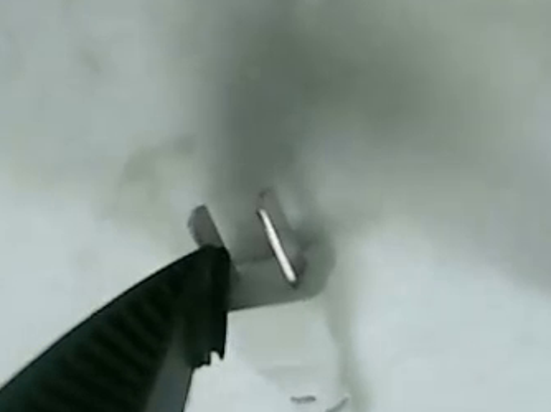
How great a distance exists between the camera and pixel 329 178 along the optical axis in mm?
127

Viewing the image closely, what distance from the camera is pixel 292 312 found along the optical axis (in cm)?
14.0

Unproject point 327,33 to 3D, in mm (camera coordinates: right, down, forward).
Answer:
(8, -27, 114)

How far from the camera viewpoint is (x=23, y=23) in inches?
4.73

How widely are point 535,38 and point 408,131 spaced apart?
0.93 inches

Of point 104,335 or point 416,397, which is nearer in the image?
point 104,335

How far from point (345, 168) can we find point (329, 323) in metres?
0.033

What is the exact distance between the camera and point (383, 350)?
0.143 m

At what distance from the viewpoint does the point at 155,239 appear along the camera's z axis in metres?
0.138

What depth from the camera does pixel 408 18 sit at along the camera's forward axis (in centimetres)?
11.1

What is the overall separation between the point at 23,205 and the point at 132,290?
3.7 cm

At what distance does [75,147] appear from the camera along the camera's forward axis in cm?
13.0

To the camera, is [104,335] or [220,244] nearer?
[104,335]

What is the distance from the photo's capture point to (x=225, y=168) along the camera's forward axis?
12.9 cm

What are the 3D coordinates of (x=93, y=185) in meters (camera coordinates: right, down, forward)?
(-0.033, -0.004, 0.134)

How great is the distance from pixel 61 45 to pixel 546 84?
0.254ft

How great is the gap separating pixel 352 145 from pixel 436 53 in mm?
20

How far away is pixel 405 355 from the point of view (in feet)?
0.471

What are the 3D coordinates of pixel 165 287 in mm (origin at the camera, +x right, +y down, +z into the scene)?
(-17, 13, 116)
